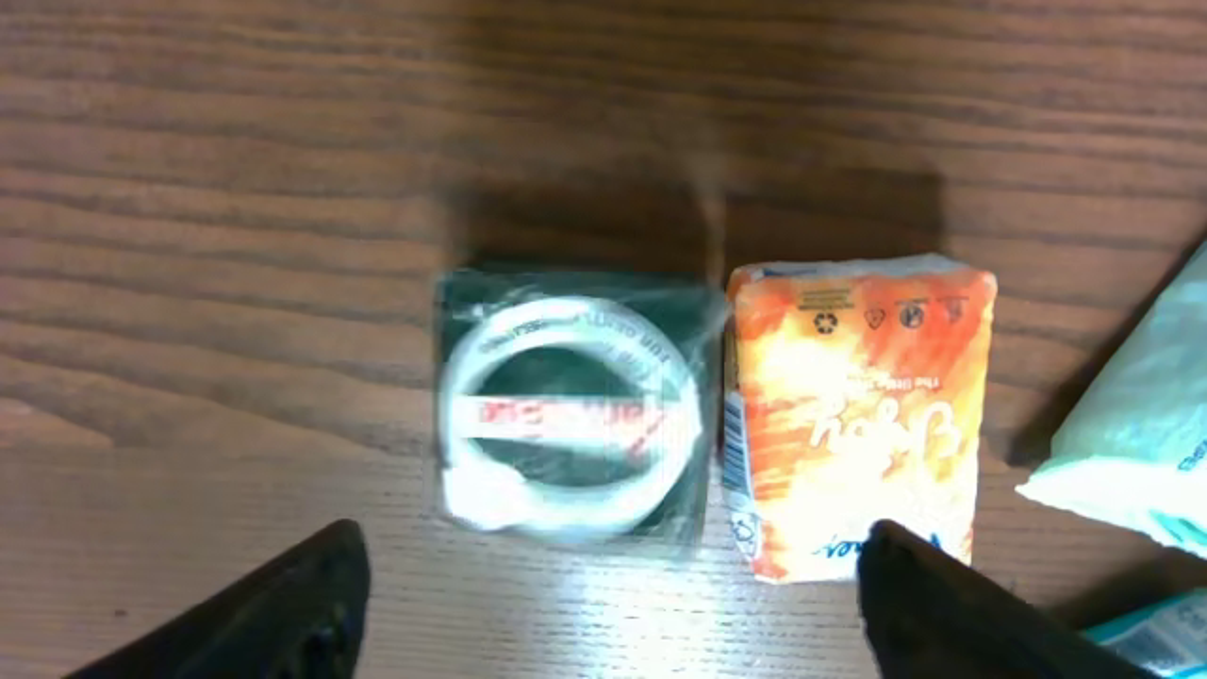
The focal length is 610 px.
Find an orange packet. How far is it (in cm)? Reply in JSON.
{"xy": [857, 438], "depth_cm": 13.0}
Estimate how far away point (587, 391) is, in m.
0.136
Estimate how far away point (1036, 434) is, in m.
0.162
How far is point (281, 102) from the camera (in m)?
0.146
